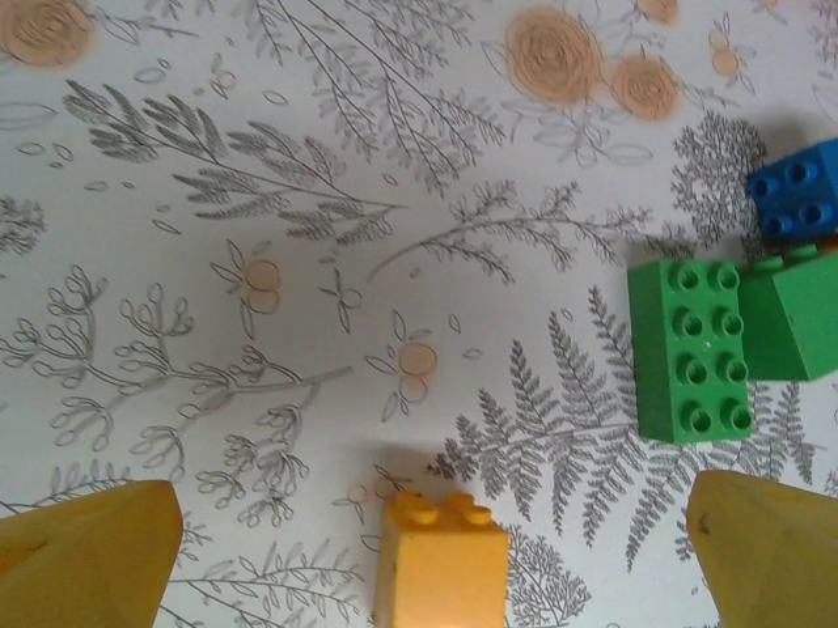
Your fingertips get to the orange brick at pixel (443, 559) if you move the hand 3 mm to the right, 48 mm down and 26 mm forward.
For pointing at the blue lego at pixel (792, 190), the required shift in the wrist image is up.
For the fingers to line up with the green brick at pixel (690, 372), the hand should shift 90 mm to the right.
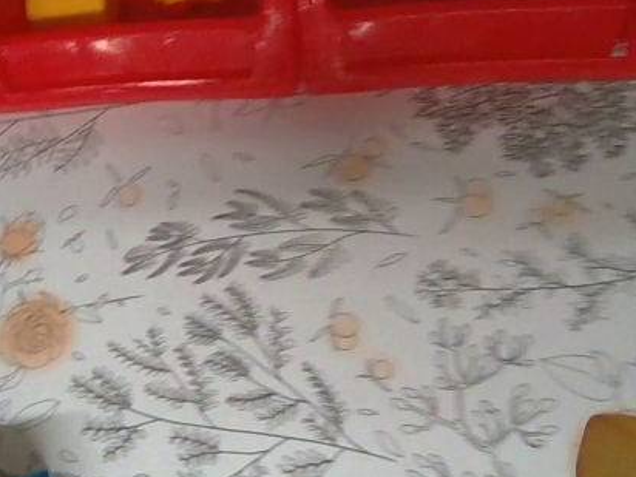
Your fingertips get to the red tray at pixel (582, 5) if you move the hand 97 mm to the right, 54 mm up and 129 mm forward.
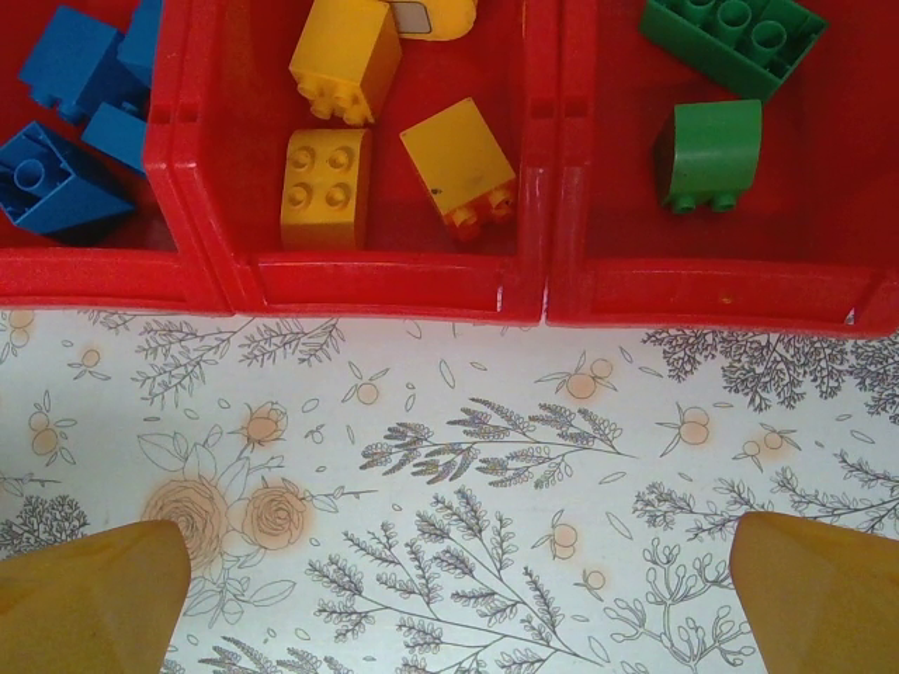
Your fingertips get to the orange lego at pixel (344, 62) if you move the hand 44 mm to the left, 79 mm up and 177 mm forward.
